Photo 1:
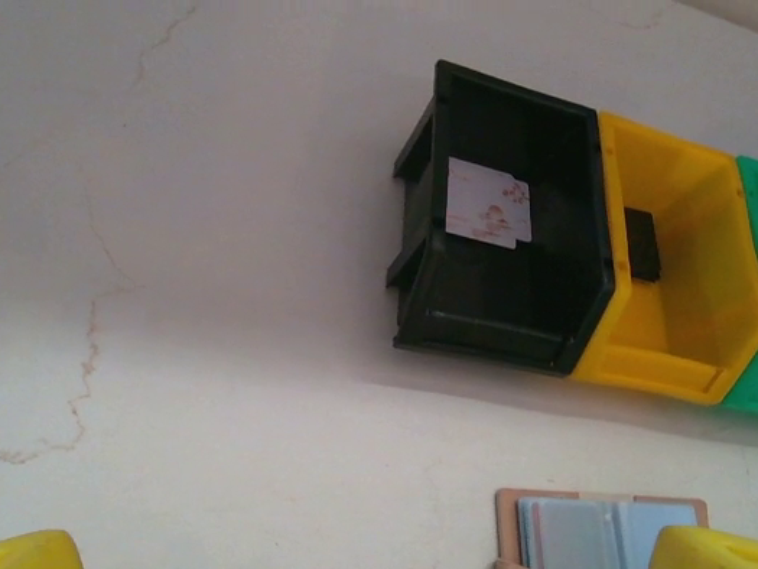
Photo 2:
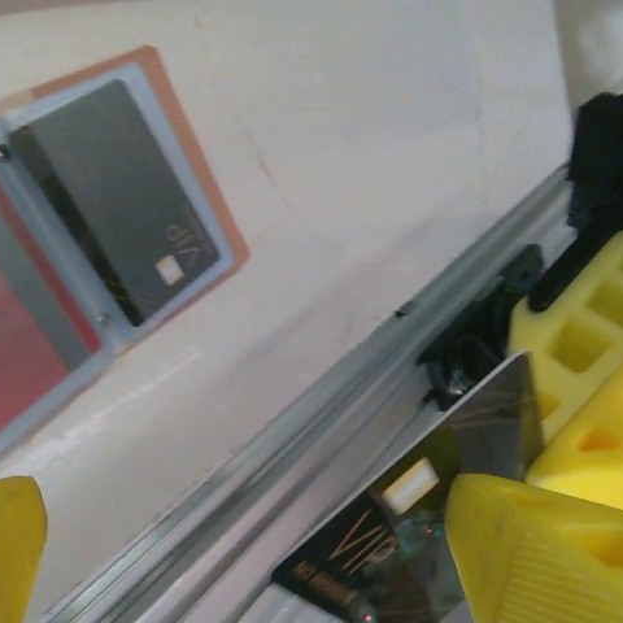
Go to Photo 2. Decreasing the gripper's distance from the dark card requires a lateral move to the left.
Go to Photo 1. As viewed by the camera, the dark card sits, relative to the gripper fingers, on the right.
